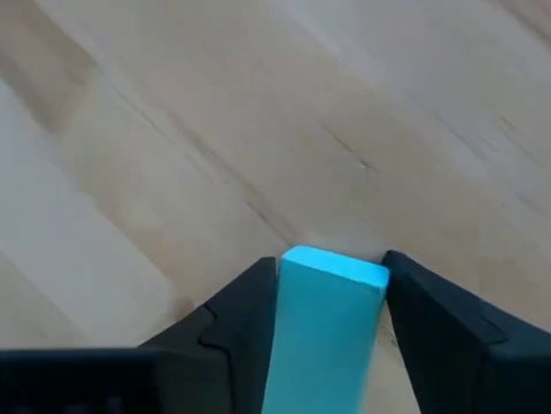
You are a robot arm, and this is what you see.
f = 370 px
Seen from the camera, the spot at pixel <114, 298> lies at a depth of 12.0 centimetres.
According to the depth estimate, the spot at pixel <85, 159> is 11.2 centimetres from the camera.
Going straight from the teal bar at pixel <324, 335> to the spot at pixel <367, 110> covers 5.7 centimetres.
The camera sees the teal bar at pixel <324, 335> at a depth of 9.5 centimetres.
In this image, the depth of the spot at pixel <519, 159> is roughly 8.3 centimetres.
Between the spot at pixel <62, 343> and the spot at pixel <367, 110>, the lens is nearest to the spot at pixel <367, 110>.
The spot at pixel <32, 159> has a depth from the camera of 11.6 centimetres.
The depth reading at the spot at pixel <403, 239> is 9.4 centimetres.
